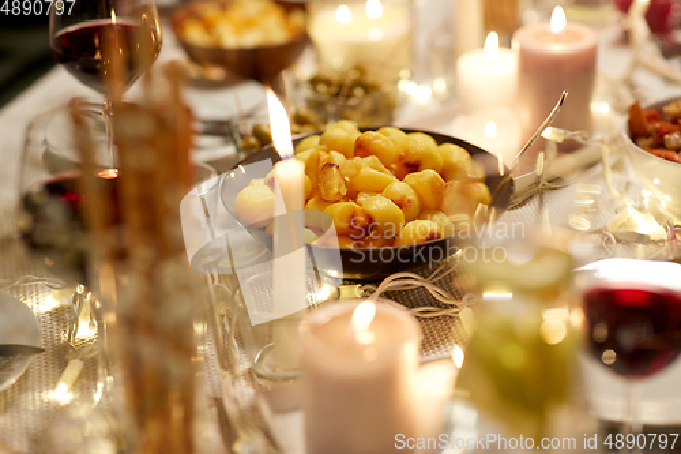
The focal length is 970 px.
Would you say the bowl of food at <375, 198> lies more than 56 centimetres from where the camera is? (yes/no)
yes
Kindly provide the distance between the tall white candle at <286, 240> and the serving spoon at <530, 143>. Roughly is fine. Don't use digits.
twenty-five centimetres
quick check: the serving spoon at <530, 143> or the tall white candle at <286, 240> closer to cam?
the tall white candle
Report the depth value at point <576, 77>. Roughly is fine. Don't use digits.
ninety-seven centimetres
